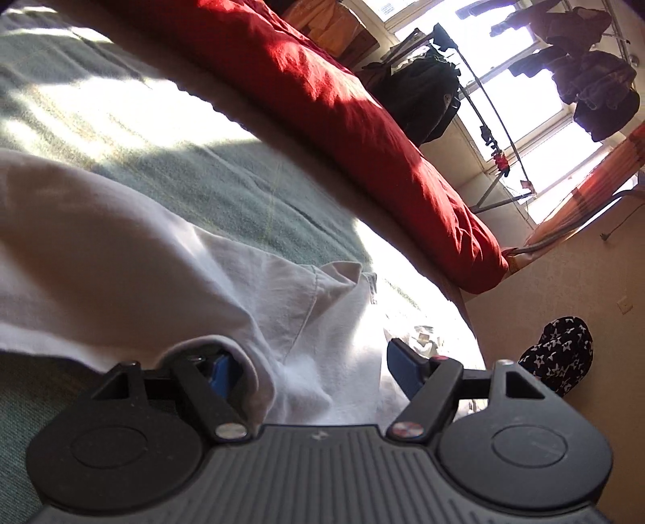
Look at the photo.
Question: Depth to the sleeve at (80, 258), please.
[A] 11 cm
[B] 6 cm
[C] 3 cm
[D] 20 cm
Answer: A

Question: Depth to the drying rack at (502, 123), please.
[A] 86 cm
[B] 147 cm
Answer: B

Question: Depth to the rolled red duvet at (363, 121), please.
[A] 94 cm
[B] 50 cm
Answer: B

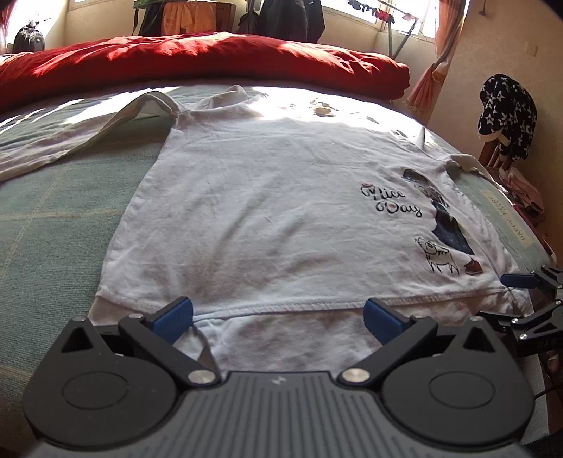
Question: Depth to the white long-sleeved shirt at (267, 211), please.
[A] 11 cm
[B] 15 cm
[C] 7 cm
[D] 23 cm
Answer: D

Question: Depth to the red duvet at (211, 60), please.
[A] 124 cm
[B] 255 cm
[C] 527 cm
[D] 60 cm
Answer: D

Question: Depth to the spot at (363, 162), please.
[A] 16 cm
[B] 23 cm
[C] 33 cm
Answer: C

